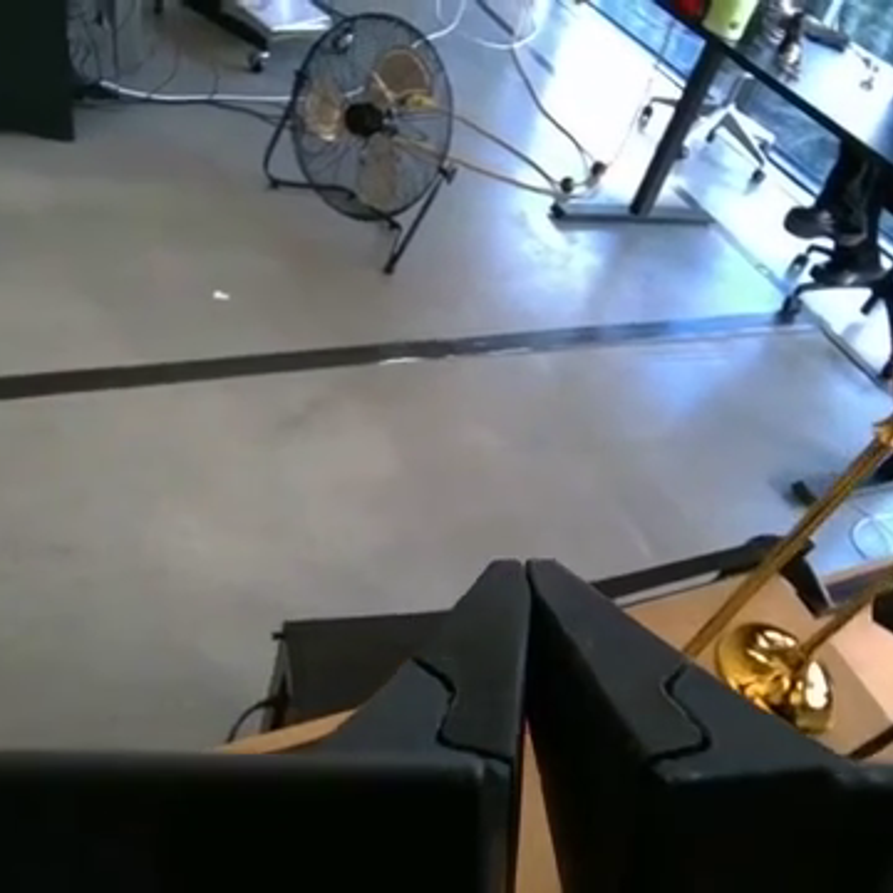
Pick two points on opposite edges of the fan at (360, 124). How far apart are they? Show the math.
Real size: about 52.6 cm
Edge pixels: (296, 84), (450, 180)
Size in the image = sqrt((450 - 296)^2 + (180 - 84)^2) = 181 px
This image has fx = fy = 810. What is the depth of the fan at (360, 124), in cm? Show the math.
Depth = focal length * real size / size in the image = 810 * 52.6 / 181 = 235.4 cm
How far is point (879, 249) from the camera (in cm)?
271.7
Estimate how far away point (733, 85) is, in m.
3.631
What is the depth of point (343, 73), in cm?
223.6
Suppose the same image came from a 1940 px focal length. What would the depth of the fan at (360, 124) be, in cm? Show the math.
Depth = focal length * real size / size in the image = 1940 * 52.6 / 181 = 563.8 cm
